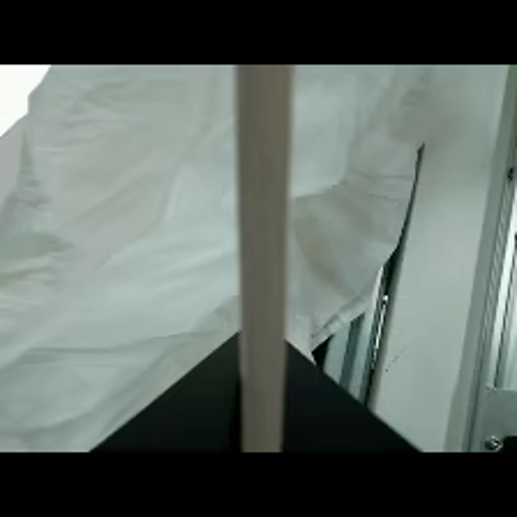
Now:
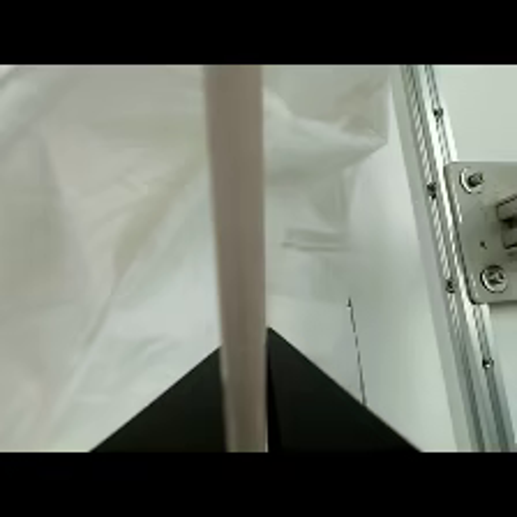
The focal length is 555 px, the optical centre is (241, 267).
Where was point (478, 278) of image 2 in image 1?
out of view
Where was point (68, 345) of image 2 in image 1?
[198, 118]
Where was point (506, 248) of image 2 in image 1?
out of view
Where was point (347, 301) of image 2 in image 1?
[414, 156]
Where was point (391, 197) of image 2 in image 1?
[481, 90]
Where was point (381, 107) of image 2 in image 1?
out of view
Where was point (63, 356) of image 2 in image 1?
[193, 124]
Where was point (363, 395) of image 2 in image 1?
[404, 231]
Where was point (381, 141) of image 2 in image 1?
out of view
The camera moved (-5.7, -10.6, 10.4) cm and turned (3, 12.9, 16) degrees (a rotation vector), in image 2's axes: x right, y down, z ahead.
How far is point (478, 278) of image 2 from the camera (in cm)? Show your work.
Same point in image 1: out of view, so can't triangulate
Depth: about 37.9 cm
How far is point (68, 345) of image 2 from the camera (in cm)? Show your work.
Same point in image 1: (198, 118)
Lens distortion: small
With the camera's turn undone = (198, 118) rotated by (-3, -12.9, -16) degrees = (33, 178)
Parallax in y = 178 - 345 = -167 px
Pixels from centre = 178 - 267 = -89 px
Depth = (focal length * move down - pixels from centre * move ahead) / parallax = (555 * (-10.6) - (-89) * 10.4) / (-167) = (-5883 - (-925.6)) / (-167) = -4957.4 / (-167) = 29.7 cm
